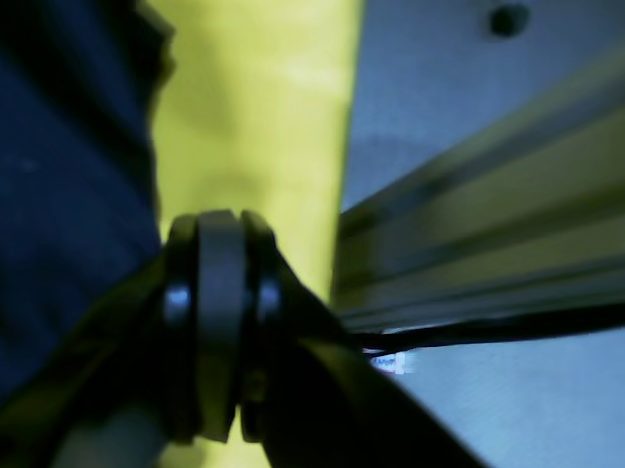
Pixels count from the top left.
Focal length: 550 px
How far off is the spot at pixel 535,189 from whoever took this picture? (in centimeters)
about 21.9cm
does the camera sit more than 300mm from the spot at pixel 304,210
no
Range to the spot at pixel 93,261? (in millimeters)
about 191mm
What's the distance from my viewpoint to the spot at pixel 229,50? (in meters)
about 0.249m
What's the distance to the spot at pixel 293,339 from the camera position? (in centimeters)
about 8.5cm
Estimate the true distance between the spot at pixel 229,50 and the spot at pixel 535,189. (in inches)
about 5.4in
